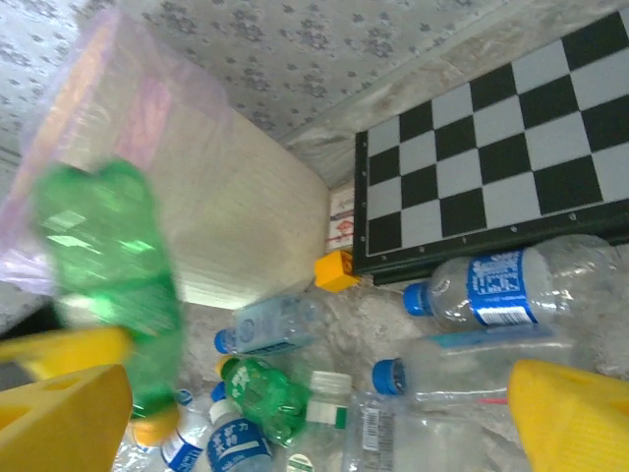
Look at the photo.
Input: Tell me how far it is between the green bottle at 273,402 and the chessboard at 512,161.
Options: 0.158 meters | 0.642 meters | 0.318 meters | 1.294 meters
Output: 0.318 meters
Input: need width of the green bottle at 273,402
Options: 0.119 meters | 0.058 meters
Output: 0.058 meters
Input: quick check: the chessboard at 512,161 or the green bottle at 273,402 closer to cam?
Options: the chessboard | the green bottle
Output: the chessboard
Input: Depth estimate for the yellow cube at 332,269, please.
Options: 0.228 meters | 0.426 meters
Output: 0.426 meters
